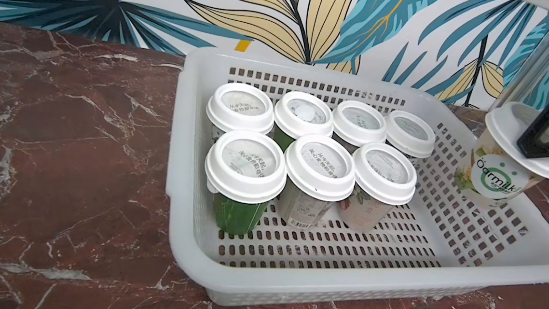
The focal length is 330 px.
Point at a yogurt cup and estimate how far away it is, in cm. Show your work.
Position in the image: (246, 168)
Endpoints: (241, 131), (251, 230)
Apparent span = sqrt((251 - 241)**2 + (230 - 131)**2) = 100 px
Physical span ~ 8.8 cm
Distance = focal length * physical span / apparent span = 330 * 8.8 / 100 = 29.0 cm
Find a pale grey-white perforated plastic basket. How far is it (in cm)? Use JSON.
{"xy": [445, 246], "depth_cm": 38.6}
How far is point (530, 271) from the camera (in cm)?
26.1
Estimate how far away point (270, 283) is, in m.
0.186
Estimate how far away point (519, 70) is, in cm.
78.7
